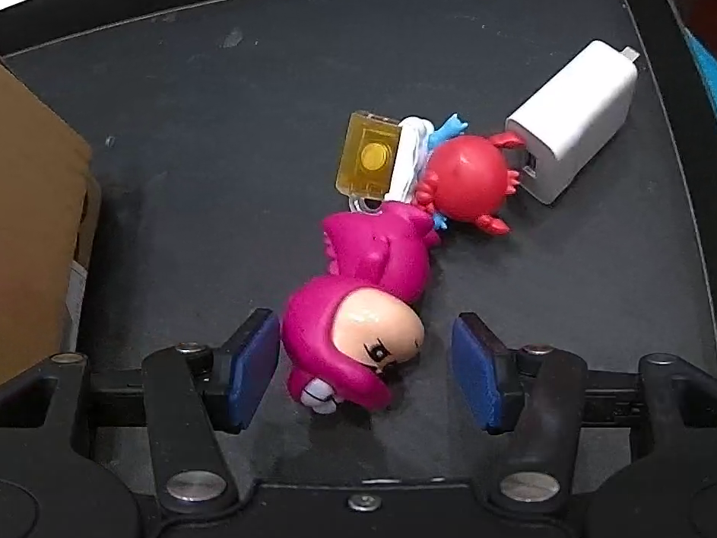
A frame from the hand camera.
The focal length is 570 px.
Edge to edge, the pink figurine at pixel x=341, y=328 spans 2.7 cm.
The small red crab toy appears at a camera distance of 16.6 cm.
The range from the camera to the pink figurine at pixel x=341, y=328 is 12.7 cm.
